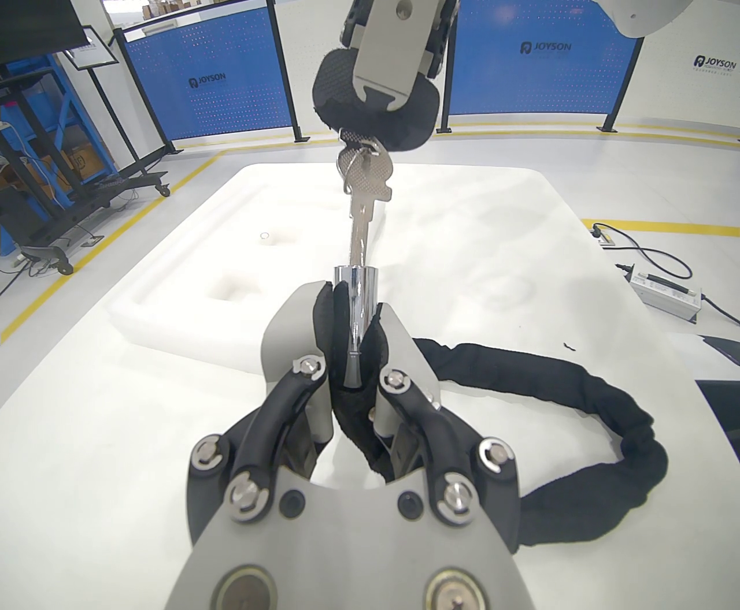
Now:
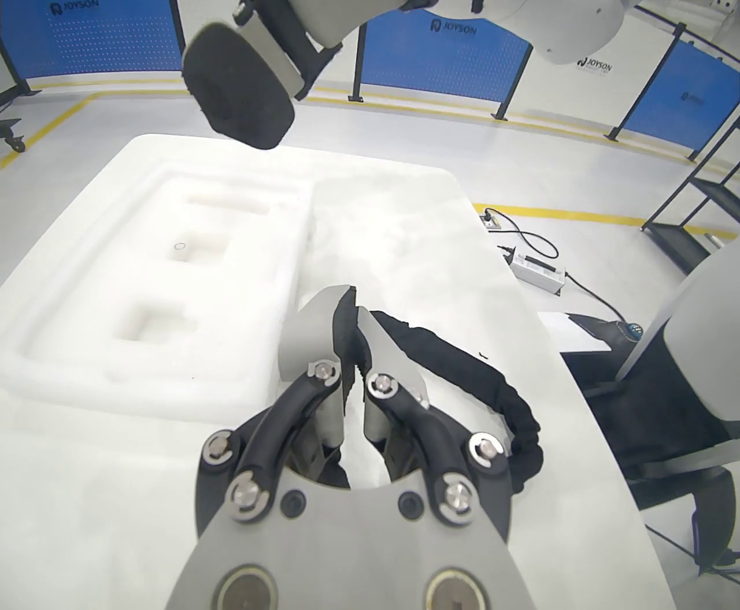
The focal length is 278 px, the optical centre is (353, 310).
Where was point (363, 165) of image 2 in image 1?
[440, 173]
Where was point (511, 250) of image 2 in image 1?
[628, 269]
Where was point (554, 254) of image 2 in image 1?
[686, 274]
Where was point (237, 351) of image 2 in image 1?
hidden
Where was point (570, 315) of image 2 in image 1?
[705, 338]
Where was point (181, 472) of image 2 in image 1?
[238, 414]
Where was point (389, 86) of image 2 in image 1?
[479, 114]
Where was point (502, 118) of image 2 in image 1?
[610, 130]
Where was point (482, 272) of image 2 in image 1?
[573, 264]
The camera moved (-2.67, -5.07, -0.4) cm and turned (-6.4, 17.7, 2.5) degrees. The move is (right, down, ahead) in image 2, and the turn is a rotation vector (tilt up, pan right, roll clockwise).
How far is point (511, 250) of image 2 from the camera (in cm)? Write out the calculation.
In image 1: (628, 269)
Lens distortion: too large to triangulate
Estimated depth ~ 131.4 cm
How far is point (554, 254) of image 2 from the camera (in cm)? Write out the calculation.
In image 1: (686, 274)
Lens distortion: too large to triangulate
Estimated depth ~ 142.7 cm
